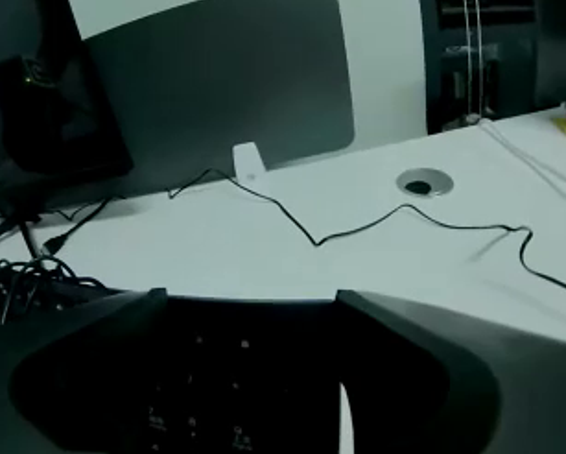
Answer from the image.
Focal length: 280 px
Operator: Okay, how far behind the spot at pixel (69, 61) does the spot at pixel (485, 35) sit? Report lengths in mm. Number only.
Robot: 420
Operator: How far does the camera sit from the spot at pixel (270, 93)? Report lengths in mm. Number only.
Robot: 332
Operator: Along the viewing direction, how far away is the spot at pixel (214, 2)? Report lengths in mm. Number only.
Robot: 255
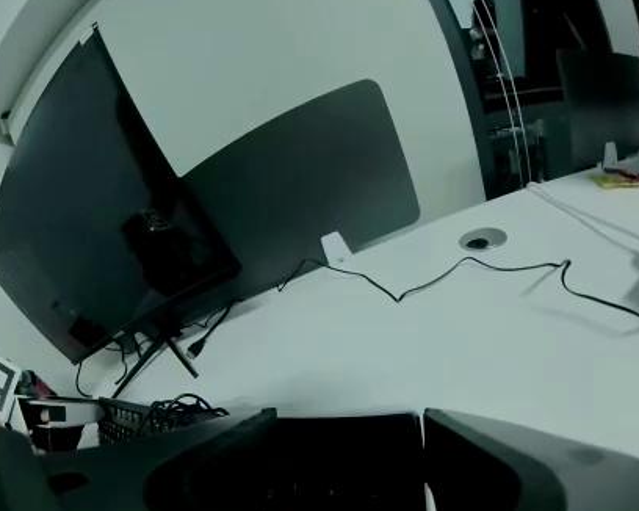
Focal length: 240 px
Operator: Okay, how far behind the spot at pixel (423, 392) does the spot at pixel (376, 132) sit? Report lengths in mm. Number only.
Robot: 184
Operator: How far does the camera sit from the spot at pixel (339, 165)? Report lengths in mm. Number only.
Robot: 362
Operator: Along the viewing direction, how far away is the spot at pixel (271, 286)? Report lengths in mm. Number only.
Robot: 463
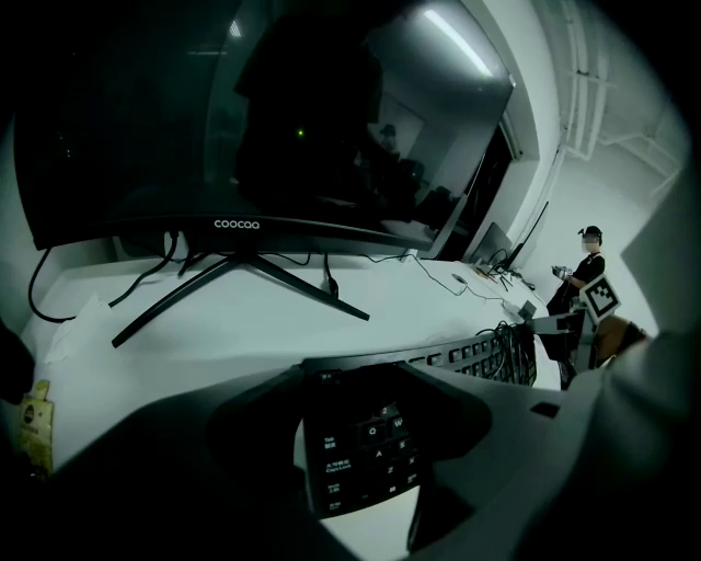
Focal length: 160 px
Operator: Okay, how far behind the spot at pixel (502, 302) does the spot at pixel (492, 238) sit? Report lengths in mm. Number only.
Robot: 202
Operator: How far does the camera sit from the spot at pixel (501, 285)? Report lengths in mm. Number only.
Robot: 727
Operator: Along the viewing direction, how far away is the spot at pixel (341, 244)? Report lengths in mm. Number only.
Robot: 356
